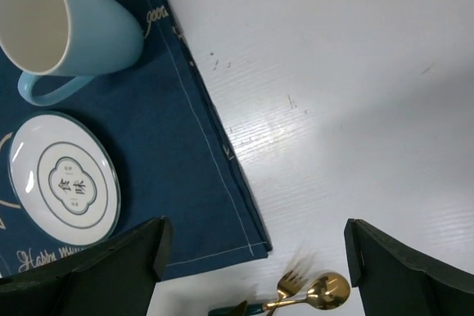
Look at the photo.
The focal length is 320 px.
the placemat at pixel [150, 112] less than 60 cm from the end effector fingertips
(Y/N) Y
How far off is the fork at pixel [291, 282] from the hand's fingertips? 23.2 cm
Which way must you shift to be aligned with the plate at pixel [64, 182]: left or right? left
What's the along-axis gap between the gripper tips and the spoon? 5.6 cm
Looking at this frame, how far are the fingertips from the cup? 22.2 cm
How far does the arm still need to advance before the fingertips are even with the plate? 18.9 cm
